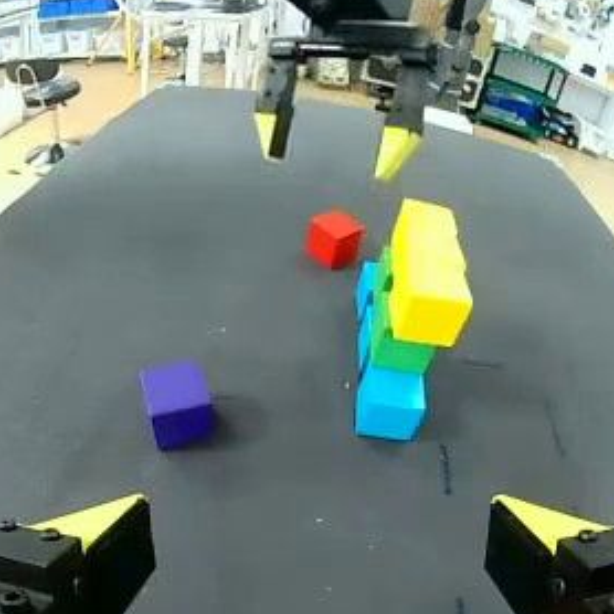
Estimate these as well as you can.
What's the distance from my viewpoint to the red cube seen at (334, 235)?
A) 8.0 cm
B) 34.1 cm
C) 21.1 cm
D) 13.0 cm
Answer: B
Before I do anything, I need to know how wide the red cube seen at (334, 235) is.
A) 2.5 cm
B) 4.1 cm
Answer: B
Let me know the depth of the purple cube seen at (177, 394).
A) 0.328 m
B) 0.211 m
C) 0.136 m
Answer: B
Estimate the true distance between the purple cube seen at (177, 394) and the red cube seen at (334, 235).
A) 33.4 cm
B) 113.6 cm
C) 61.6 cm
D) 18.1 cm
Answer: D
